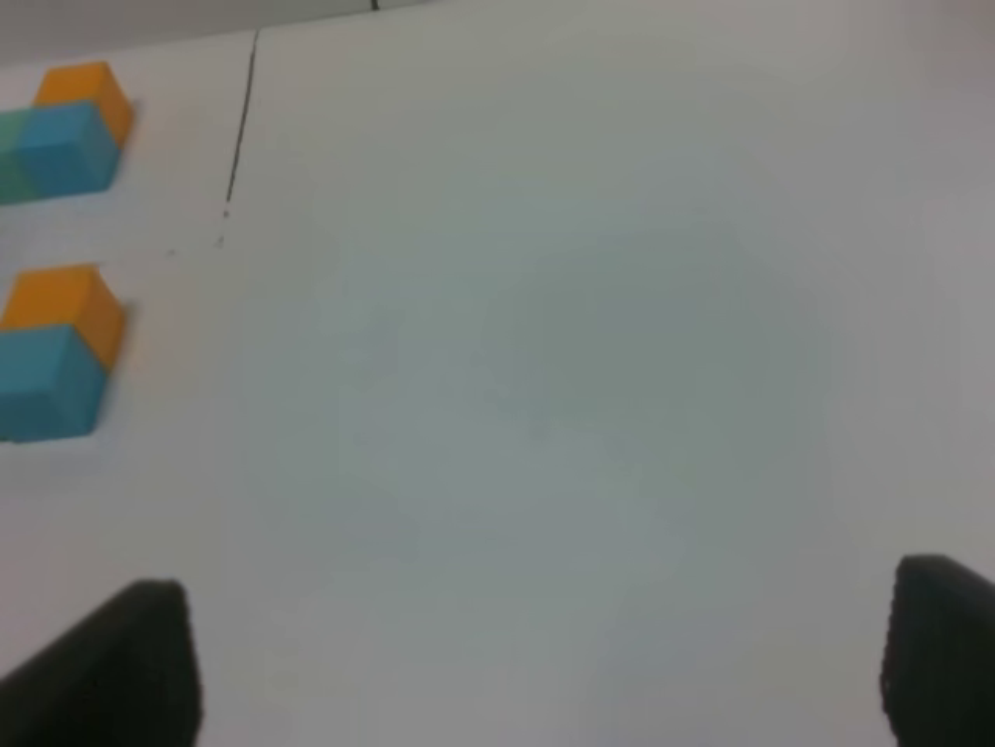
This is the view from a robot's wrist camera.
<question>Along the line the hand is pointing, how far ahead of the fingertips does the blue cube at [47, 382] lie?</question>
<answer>Approximately 27.3 centimeters</answer>
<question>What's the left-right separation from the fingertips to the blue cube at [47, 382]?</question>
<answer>19.4 centimeters to the left</answer>
